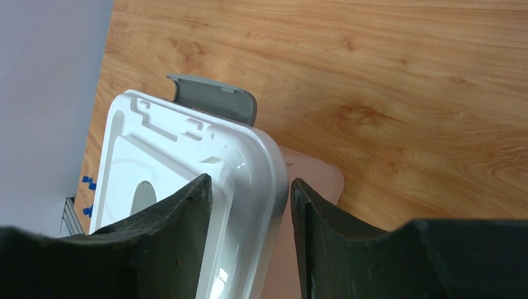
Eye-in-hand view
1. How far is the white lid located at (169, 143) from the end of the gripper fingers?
2.7 in
